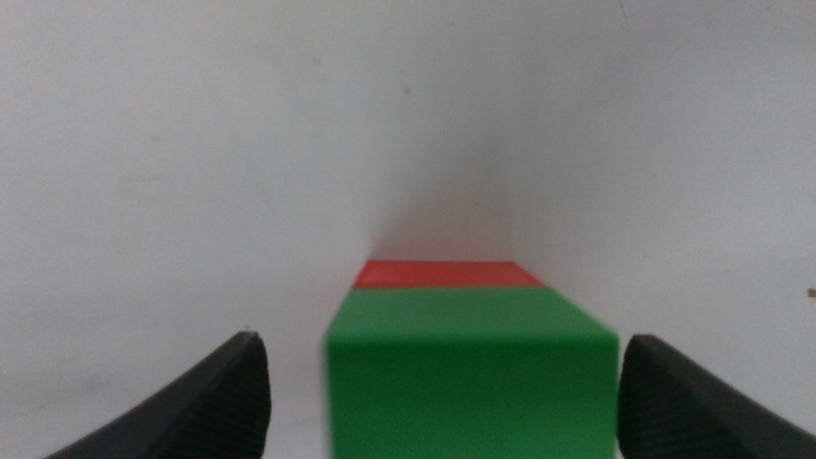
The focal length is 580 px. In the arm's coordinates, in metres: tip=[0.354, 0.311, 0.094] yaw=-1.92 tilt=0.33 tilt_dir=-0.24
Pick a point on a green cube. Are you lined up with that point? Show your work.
Green cube: pixel (472, 381)
Going straight down, the gripper lands at: (440, 382)
Gap right in the image ≈ 0.005 m
Gap up in the image ≈ 0.003 m
Image right, in the arm's axes = (cos(yaw), sin(yaw)) = (cos(-1.92), sin(-1.92)) = (-0.342, -0.940)
Image up, in the arm's axes = (-sin(yaw), cos(yaw)) = (0.940, -0.342)
Move = gap right × image right + gap up × image up = 0.005 × (-0.342, -0.940) + 0.003 × (0.940, -0.342) = (0.001, -0.006) m
New position = tip + move = (0.354, 0.311) + (0.001, -0.006) = (0.355, 0.305) m
Distance to move = √(0.001² + (-0.006)²) = 0.006 m
Lined up (within 0.02 m)? 0.006 < 0.02, so yes
